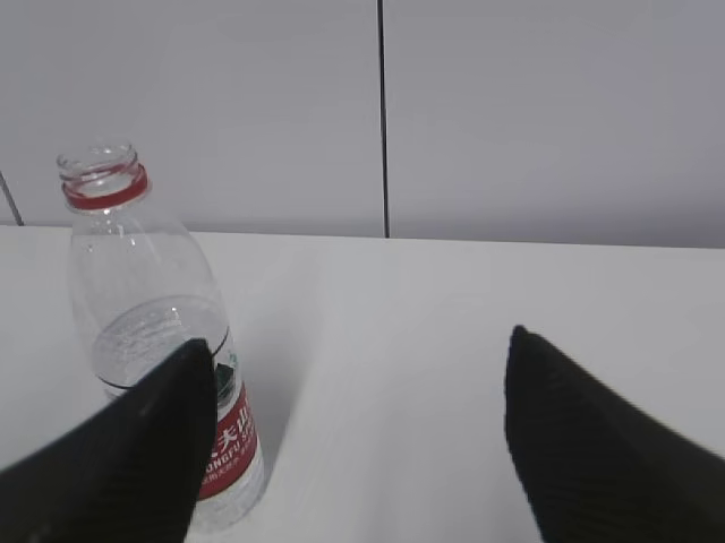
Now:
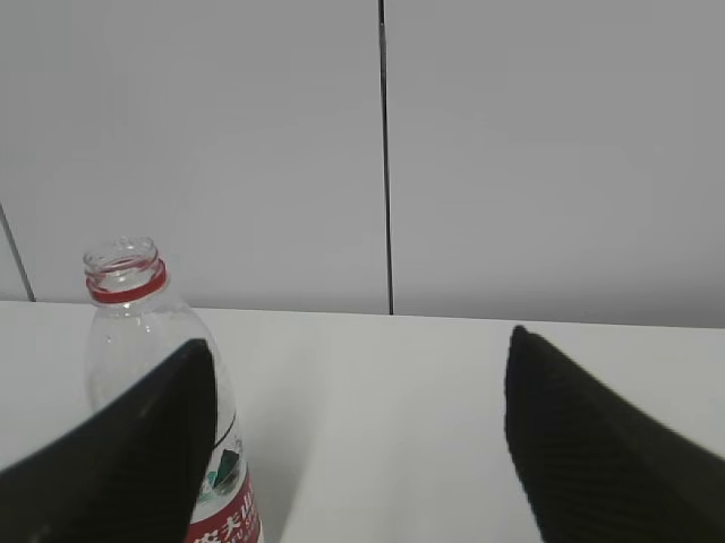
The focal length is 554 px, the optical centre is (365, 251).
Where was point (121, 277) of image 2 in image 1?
[99, 181]
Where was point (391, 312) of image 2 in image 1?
[387, 235]
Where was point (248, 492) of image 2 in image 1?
[244, 406]
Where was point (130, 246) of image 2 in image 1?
[107, 149]
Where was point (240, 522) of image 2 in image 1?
[237, 434]
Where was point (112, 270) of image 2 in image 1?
[89, 173]
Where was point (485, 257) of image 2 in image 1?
[484, 177]
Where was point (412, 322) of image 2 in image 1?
[409, 245]
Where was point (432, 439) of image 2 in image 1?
[428, 357]
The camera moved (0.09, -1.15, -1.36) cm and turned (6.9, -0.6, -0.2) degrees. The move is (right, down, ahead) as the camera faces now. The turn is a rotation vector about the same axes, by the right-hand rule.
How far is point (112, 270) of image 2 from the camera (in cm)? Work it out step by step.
Same point in image 1: (89, 173)
Lens distortion: small
With the camera's turn undone = (89, 173) rotated by (-6.9, 0.6, 0.2) degrees = (99, 240)
Parallax in y = 240 - 270 = -30 px
Pixels from centre = 240 - 251 = -11 px
Depth = (focal length × move down - pixels from centre × move ahead) / parallax = (554 × (-1.15) - (-11) × (-1.36)) / (-30) = (-637.1 - 14.96) / (-30) = -652.06 / (-30) = 21.7 cm
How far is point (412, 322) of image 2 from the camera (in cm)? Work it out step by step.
Same point in image 1: (409, 245)
Lens distortion: small
With the camera's turn undone = (409, 245) rotated by (-6.9, 0.6, 0.2) degrees = (415, 312)
Parallax in y = 312 - 322 = -10 px
Pixels from centre = 312 - 251 = 61 px
Depth = (focal length × move down - pixels from centre × move ahead) / parallax = (554 × (-1.15) - 61 × (-1.36)) / (-10) = (-637.1 - (-82.96)) / (-10) = -554.14 / (-10) = 55.4 cm
